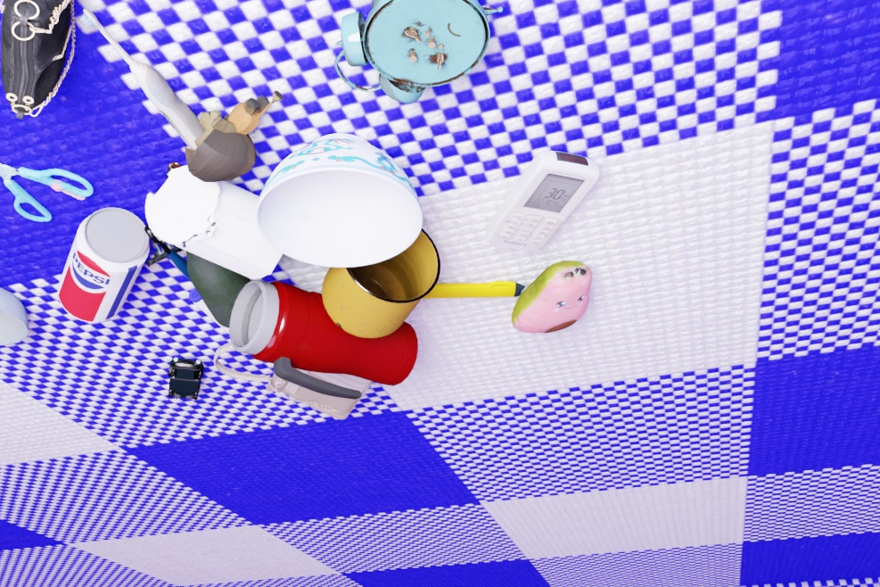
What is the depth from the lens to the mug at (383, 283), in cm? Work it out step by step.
Edges: (326, 311), (440, 265)
Actual size across the line of sight: about 12.5 cm
Apparent size = sqrt((440 - 326)^2 + (311 - 265)^2) = 123 px
Focal length: about 820 px
Depth = focal length * actual size / apparent size = 820 * 12.5 / 123 = 83.3 cm
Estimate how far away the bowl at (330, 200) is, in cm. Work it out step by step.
Edges: (257, 210), (422, 211)
Actual size across the line of sight: about 14.6 cm
Apparent size = sqrt((422 - 257)^2 + (211 - 210)^2) = 165 px
Depth = focal length * actual size / apparent size = 820 * 14.6 / 165 = 72.6 cm
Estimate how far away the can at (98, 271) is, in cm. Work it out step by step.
Edges: (129, 211), (75, 317)
Actual size across the line of sight: about 12.2 cm
Apparent size = sqrt((129 - 75)^2 + (317 - 211)^2) = 119 px
Depth = focal length * actual size / apparent size = 820 * 12.2 / 119 = 84.1 cm
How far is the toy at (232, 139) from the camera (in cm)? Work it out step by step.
Edges: (191, 173), (281, 94)
Actual size across the line of sight: about 9.9 cm
Apparent size = sqrt((281 - 191)^2 + (173 - 94)^2) = 120 px
Depth = focal length * actual size / apparent size = 820 * 9.9 / 120 = 67.7 cm
